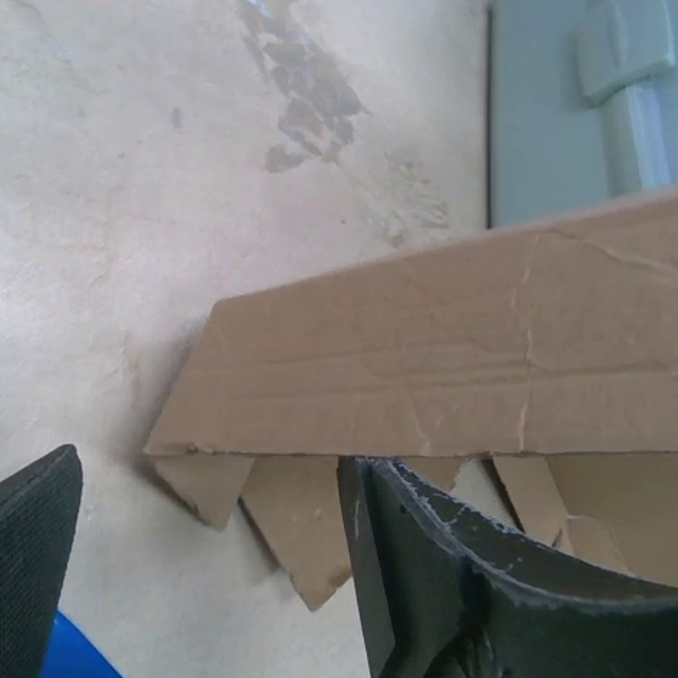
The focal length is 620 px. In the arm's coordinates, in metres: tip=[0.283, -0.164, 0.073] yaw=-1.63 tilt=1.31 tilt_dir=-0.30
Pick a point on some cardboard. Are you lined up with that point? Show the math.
Cardboard: pixel (602, 344)
Spot straight below the gripper: (88, 481)
Error right in the image ~ 0.024 m
Error up in the image ~ 0.011 m
Image right, in the arm's axes = (cos(yaw), sin(yaw)) = (cos(-1.63), sin(-1.63)) = (-0.059, -0.998)
Image up, in the arm's axes = (-sin(yaw), cos(yaw)) = (0.998, -0.059)
Move = error right * image right + error up * image up = 0.024 * (-0.059, -0.998) + 0.011 * (0.998, -0.059) = (0.010, -0.025) m
New position = tip + move = (0.283, -0.164) + (0.010, -0.025) = (0.293, -0.189) m
Length of the move = sqrt(0.010**2 + (-0.025)**2) = 0.027 m
Lined up (within 0.02 m)? 0.027 >= 0.02, so no
